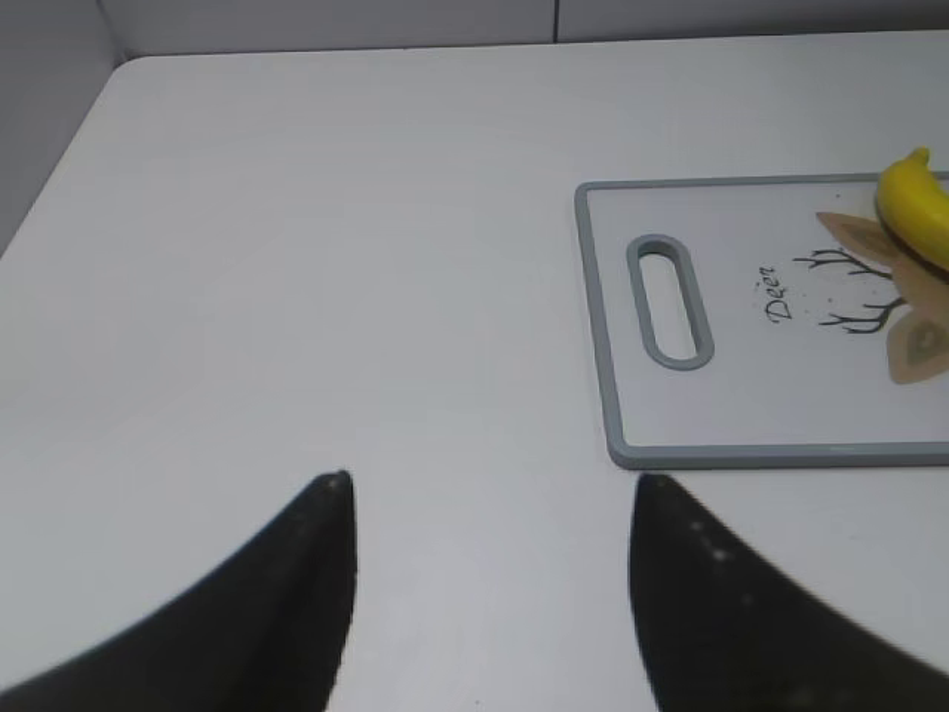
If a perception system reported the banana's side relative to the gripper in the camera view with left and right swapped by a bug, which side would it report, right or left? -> Left
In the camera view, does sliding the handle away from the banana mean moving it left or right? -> Left
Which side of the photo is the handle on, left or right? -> Right
